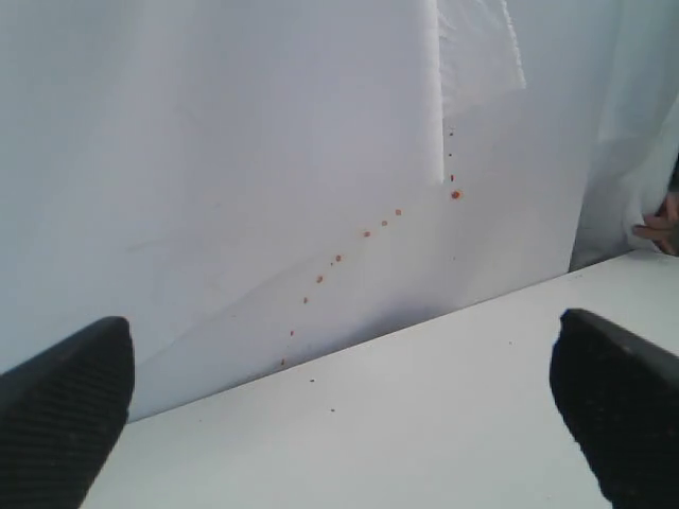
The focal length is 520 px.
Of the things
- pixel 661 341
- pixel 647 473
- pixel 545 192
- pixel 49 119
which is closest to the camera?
pixel 647 473

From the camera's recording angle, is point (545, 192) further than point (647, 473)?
Yes

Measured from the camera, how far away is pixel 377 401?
43.5 centimetres

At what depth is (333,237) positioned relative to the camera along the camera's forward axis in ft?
1.524

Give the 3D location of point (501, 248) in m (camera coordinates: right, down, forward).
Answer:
(0.189, 0.020, 0.605)

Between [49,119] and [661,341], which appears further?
[661,341]

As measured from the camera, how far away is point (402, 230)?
0.509 m

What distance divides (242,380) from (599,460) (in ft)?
1.362

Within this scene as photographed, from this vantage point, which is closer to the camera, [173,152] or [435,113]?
[173,152]

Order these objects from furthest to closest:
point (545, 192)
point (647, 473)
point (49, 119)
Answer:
point (545, 192)
point (49, 119)
point (647, 473)

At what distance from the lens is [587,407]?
0.095m

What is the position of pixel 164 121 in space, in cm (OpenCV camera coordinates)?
(-11.9, -7.6, 36.1)

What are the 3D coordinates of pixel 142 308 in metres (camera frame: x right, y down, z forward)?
(-0.149, 0.059, 0.401)

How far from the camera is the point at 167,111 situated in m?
0.360

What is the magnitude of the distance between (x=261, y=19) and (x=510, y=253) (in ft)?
1.299

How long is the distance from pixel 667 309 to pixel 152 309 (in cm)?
48.6

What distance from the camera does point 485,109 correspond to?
0.521 meters

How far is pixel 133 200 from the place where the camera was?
0.371 metres

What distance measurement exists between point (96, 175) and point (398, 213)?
0.865 ft

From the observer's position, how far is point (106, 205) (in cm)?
36.3

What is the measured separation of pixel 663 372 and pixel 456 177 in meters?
0.468

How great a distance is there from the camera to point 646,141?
25.83 inches

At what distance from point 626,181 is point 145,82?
1.929 ft
